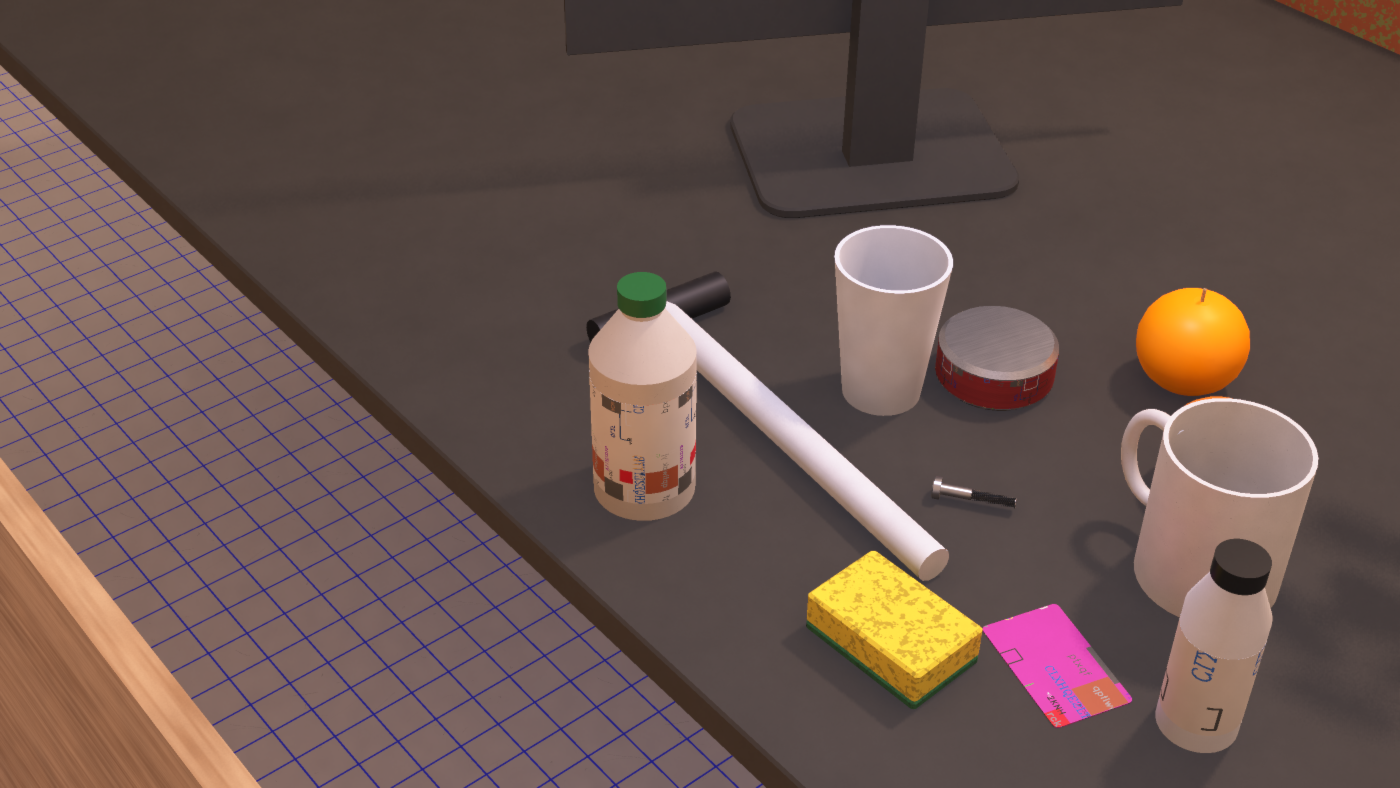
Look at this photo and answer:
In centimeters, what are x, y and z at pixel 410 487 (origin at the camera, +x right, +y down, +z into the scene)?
(-34.2, 11.0, 209.0)

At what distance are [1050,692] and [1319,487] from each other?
0.277 m

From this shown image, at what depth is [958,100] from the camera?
5.119 ft

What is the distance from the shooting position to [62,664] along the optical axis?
944 mm

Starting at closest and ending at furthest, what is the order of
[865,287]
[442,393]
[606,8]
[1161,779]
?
[1161,779] < [865,287] < [442,393] < [606,8]

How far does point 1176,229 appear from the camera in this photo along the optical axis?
142.5 cm

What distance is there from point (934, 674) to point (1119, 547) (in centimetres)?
18.7

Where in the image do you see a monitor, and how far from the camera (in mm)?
(881, 101), 1439 mm

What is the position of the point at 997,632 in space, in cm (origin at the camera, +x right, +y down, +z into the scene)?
(18.2, 14.6, 108.2)

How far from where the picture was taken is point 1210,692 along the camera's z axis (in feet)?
3.217

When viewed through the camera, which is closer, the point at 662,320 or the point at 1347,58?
the point at 662,320

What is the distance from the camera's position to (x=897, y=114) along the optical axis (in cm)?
145.0

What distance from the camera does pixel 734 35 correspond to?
4.615 feet

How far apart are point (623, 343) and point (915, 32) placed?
1.525ft

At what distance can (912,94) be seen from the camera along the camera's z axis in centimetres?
144.1

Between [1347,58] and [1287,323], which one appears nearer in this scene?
[1287,323]

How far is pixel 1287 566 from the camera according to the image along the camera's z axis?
112.9 cm

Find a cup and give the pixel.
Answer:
[888,319]

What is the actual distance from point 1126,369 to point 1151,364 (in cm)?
4.7
